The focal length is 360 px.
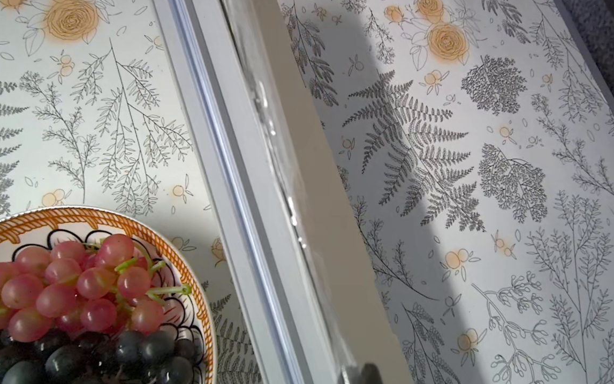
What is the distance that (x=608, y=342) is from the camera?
0.259 metres

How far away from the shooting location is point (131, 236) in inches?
10.52

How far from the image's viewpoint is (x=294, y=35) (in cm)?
33.9

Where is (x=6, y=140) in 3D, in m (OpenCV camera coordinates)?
(-0.234, -0.039, 0.319)

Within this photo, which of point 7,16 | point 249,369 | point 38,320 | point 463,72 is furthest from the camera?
point 7,16

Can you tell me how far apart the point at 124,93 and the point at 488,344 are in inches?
13.92

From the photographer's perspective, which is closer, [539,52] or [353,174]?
[353,174]

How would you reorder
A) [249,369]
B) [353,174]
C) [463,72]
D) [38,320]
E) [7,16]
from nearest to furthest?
[38,320]
[249,369]
[353,174]
[463,72]
[7,16]

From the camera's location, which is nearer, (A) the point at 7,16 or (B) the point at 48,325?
(B) the point at 48,325

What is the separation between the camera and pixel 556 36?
0.329 meters

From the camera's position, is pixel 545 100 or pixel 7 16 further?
pixel 7 16

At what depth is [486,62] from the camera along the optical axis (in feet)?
1.068

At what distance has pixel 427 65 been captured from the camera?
326 millimetres

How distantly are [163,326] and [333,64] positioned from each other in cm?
23.8

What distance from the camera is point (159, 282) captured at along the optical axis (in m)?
0.264

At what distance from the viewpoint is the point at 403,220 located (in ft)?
0.953

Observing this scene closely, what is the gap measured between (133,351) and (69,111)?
0.651ft

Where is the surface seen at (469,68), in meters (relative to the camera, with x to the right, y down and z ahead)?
(0.158, -0.110, 0.324)

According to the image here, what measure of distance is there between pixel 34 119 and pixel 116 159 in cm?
7.6

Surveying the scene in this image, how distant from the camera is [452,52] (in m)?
0.329

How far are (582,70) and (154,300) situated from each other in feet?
1.361

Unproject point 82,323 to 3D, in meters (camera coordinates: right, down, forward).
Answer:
(-0.134, 0.075, 0.242)

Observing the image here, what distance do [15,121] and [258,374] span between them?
0.888 ft
